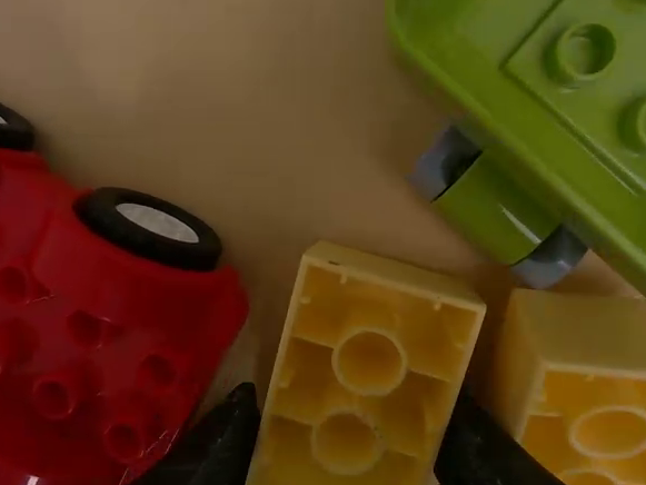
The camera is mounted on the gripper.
### I need the green block @ <555, 101> at the yellow brick @ <371, 359>. Do I move it left or right in the picture?
Left.

### Gripper should avoid the yellow brick @ <371, 359>. Up or down in the image?
Down.

### Which vertical direction in the frame gets the green block @ <555, 101> over to the yellow brick @ <371, 359>?
Down.

